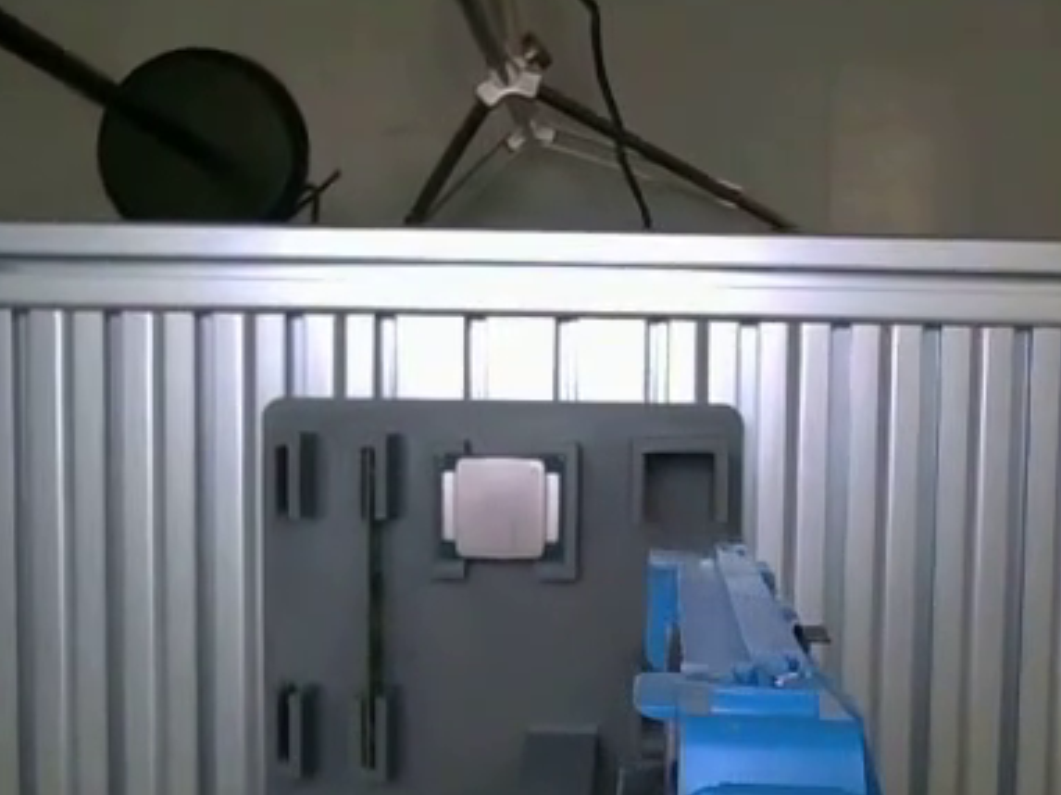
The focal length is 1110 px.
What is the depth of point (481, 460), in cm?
46.0
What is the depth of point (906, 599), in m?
0.482
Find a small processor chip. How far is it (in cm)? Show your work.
Position in the image: (506, 512)
Edges: (440, 508), (559, 508)
Span in pixels = 559 - 440 = 119 px
Actual span ≈ 5.0 cm
Distance = focal length * actual span / span in pixels = 1110 * 5.0 / 119 = 46.6 cm
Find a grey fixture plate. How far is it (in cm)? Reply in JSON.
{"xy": [340, 621], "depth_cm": 47.0}
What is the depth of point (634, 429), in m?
0.471
